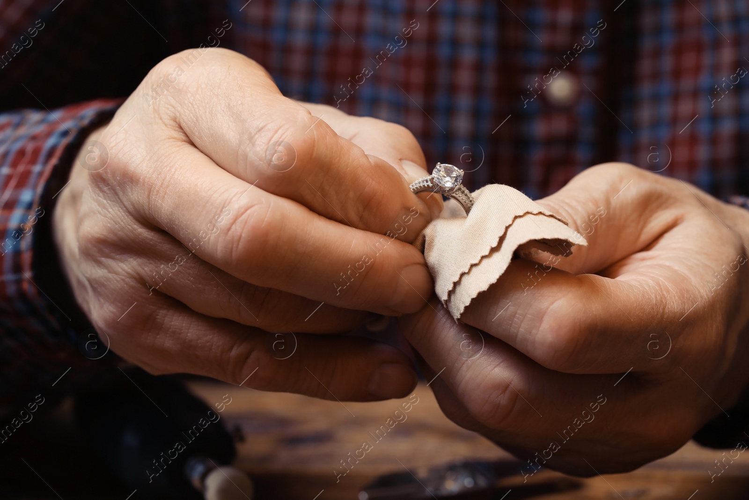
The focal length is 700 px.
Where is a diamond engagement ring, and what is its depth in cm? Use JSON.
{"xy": [445, 185], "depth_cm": 22.5}
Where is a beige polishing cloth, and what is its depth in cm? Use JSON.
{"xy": [487, 241], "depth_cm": 20.9}
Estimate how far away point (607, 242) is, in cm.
24.7
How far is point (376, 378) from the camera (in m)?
0.260
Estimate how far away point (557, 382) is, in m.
0.230
